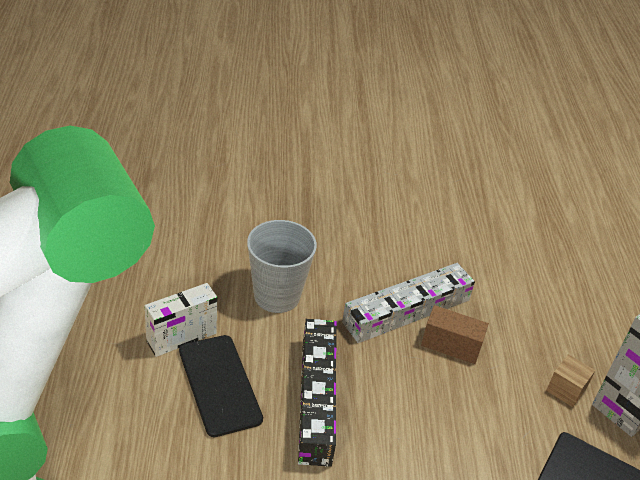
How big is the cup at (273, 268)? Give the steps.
Actual size ≈ 12.3 cm
Edge pixels: (261, 307), (289, 221)
Apparent size = sqrt((289 - 261)^2 + (307 - 221)^2) = 90 px
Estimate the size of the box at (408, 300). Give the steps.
Actual size ≈ 19.2 cm
Edge pixels: (345, 325), (470, 277)
Apparent size = sqrt((470 - 345)^2 + (325 - 277)^2) = 134 px
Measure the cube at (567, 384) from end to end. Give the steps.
Actual size ≈ 5.5 cm
Edge pixels: (559, 398), (581, 362)
Apparent size = sqrt((581 - 559)^2 + (398 - 362)^2) = 42 px
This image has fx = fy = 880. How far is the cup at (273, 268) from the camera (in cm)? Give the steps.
Distance from the camera = focal length * actual size / apparent size = 880 * 12.3 / 90 = 120.3 cm
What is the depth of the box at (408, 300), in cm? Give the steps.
Distance from the camera = focal length * actual size / apparent size = 880 * 19.2 / 134 = 126.1 cm
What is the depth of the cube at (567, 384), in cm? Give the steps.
Distance from the camera = focal length * actual size / apparent size = 880 * 5.5 / 42 = 115.2 cm
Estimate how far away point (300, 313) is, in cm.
119.9
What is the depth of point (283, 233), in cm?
119.3
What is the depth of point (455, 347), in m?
1.155
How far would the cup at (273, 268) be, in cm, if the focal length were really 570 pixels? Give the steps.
Distance from the camera = focal length * actual size / apparent size = 570 * 12.3 / 90 = 77.9 cm
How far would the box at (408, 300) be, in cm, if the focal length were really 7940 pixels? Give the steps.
Distance from the camera = focal length * actual size / apparent size = 7940 * 19.2 / 134 = 1137.7 cm
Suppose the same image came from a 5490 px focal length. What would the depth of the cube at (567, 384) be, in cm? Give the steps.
Distance from the camera = focal length * actual size / apparent size = 5490 * 5.5 / 42 = 718.9 cm
